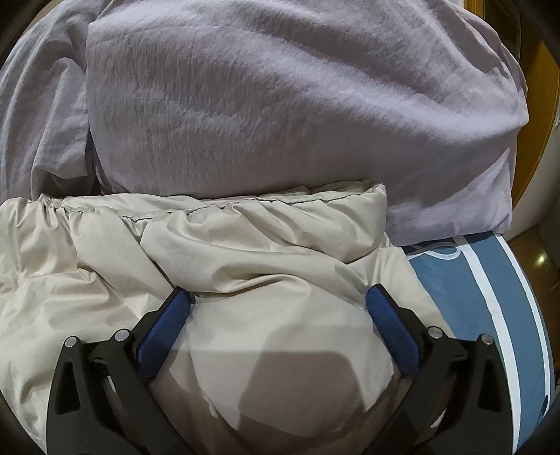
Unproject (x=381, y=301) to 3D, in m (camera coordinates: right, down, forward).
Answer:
(0.051, 0.036, 0.094)

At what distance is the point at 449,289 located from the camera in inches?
8.63

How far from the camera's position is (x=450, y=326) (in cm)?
18.4

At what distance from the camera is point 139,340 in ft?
0.207

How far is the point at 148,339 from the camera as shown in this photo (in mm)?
65

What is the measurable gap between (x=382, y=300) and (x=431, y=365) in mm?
47

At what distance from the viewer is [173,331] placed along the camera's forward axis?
0.087 meters

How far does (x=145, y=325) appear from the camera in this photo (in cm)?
7.2

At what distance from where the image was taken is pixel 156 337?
0.234 feet

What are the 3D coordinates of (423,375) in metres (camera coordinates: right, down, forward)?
(0.046, 0.046, 0.045)

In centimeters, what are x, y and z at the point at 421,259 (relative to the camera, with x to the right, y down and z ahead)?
(20.1, 4.4, 25.4)

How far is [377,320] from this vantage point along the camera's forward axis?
0.095 metres

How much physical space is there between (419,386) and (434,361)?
1.4 cm

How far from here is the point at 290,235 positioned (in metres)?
0.131

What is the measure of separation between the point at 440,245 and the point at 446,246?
1.6 centimetres
